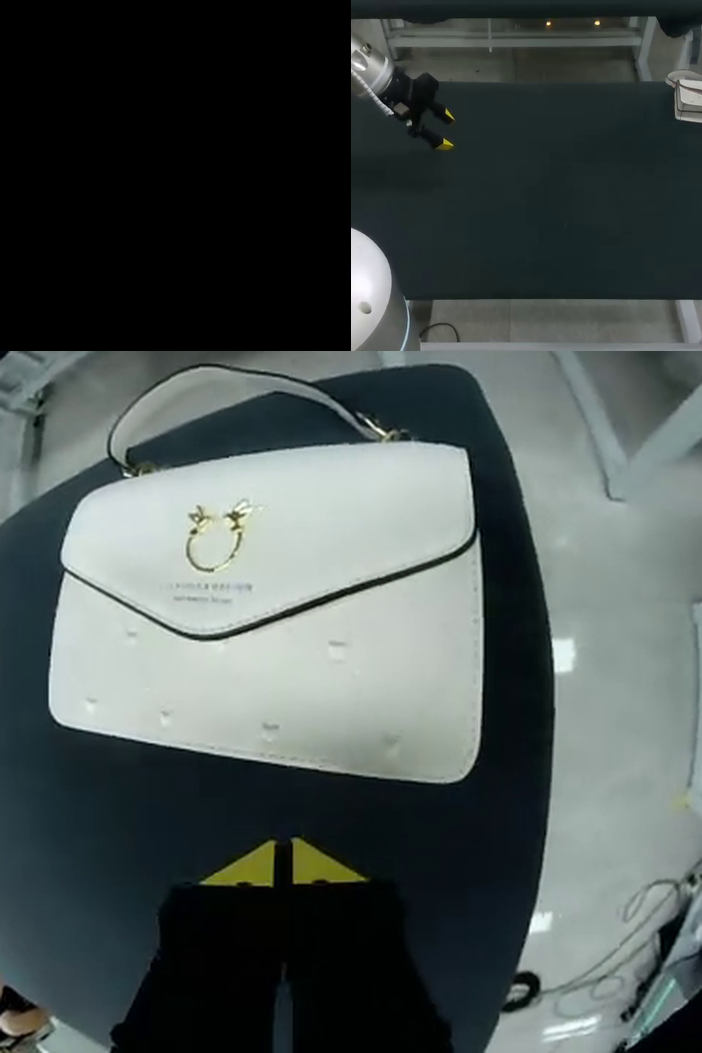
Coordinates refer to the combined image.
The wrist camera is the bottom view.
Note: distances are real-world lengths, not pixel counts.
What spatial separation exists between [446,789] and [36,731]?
0.302 m

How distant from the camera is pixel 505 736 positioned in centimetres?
18.8

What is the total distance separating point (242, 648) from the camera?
14.2 centimetres

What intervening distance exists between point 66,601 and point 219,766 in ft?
0.408

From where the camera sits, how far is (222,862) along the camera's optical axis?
225 millimetres

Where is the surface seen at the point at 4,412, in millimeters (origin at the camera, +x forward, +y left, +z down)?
(839, 1399, -1271)

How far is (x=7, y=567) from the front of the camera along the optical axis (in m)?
0.234

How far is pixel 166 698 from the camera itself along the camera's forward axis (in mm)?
149

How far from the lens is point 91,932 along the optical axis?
26.5cm

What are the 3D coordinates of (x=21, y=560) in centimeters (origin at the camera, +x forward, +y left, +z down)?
(22.9, 26.8, -12.0)

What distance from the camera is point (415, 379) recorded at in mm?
169

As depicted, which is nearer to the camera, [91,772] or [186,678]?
[186,678]

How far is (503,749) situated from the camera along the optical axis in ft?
0.620

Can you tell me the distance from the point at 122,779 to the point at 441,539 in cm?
23.8

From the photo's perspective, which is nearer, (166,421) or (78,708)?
(78,708)

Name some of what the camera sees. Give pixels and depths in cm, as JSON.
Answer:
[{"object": "small gold clasp", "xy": [216, 527], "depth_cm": 13.4}]

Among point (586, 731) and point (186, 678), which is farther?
point (586, 731)

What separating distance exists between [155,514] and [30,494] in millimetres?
1696
